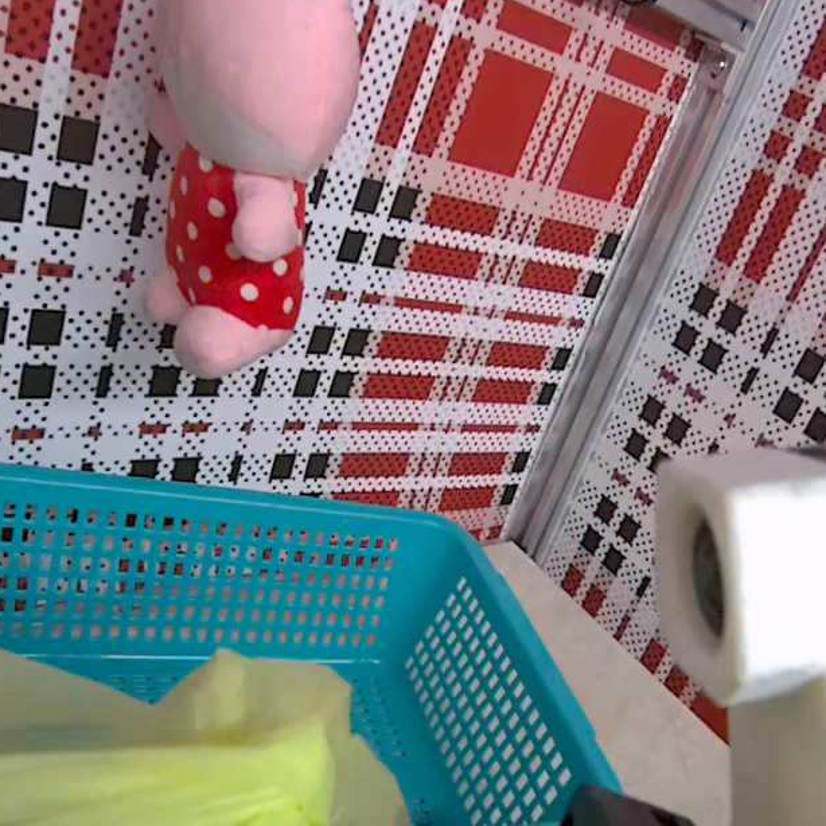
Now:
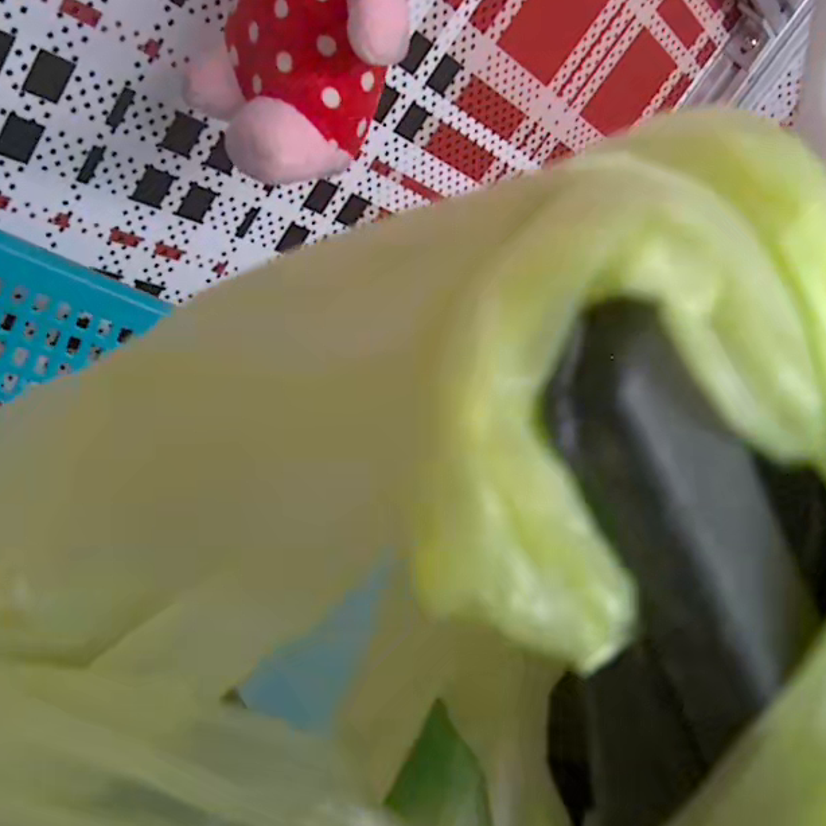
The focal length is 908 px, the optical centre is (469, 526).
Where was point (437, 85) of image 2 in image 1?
[401, 213]
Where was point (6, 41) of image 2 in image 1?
[2, 313]
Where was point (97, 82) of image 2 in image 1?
[88, 317]
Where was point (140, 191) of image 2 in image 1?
[154, 388]
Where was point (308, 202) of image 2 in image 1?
[311, 348]
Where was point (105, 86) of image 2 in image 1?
[96, 318]
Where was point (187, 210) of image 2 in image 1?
[201, 390]
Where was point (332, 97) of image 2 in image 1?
[251, 291]
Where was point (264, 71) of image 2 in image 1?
[194, 284]
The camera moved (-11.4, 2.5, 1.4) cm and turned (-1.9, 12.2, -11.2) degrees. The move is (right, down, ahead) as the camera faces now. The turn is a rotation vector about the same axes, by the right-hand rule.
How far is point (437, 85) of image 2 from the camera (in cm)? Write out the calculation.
Same point in image 1: (401, 213)
Lens distortion: small, but non-square pixels can throw off triangulation
Depth by eye ~ 57.8 cm
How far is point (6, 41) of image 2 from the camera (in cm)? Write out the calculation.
Same point in image 1: (2, 313)
Lens distortion: small, but non-square pixels can throw off triangulation
Depth by eye ~ 41.0 cm
